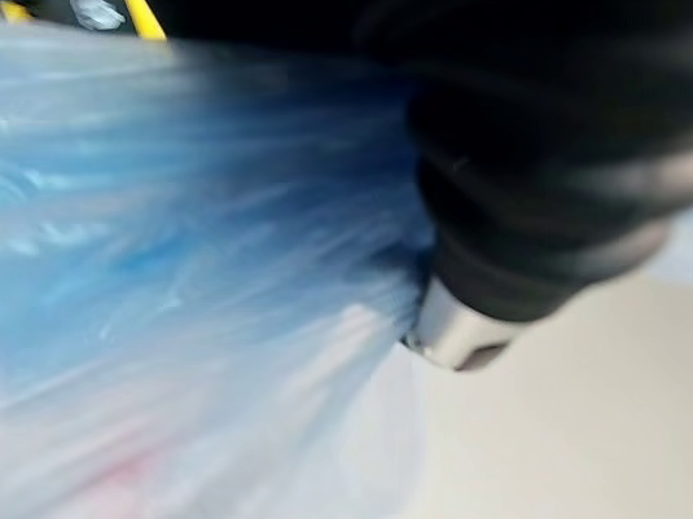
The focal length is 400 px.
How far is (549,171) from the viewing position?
0.071 metres

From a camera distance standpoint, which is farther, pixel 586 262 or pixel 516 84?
pixel 586 262

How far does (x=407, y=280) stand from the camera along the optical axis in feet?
0.529

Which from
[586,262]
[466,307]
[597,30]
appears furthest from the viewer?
[466,307]

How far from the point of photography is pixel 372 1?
7.5cm

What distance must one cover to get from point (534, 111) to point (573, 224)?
0.026m

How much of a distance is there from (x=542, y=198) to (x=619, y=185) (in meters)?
0.014

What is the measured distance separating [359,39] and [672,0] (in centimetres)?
5.4

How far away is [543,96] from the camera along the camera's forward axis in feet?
0.206

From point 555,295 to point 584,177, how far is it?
0.054 m

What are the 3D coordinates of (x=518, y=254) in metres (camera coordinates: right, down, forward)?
(0.041, -0.001, 0.093)

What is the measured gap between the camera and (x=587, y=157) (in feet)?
0.213

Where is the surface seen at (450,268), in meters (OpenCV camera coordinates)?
(0.029, 0.003, 0.111)

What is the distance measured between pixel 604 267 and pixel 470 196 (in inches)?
2.20

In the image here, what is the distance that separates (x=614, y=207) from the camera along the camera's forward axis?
69 mm

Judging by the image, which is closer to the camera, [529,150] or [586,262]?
[529,150]

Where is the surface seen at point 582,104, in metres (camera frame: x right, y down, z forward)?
(0.036, -0.024, 0.060)

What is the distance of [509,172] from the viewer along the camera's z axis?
0.077 metres

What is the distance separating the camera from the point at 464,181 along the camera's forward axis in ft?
0.279

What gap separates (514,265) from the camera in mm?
96

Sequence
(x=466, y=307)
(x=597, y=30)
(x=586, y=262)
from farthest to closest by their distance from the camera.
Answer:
(x=466, y=307), (x=586, y=262), (x=597, y=30)
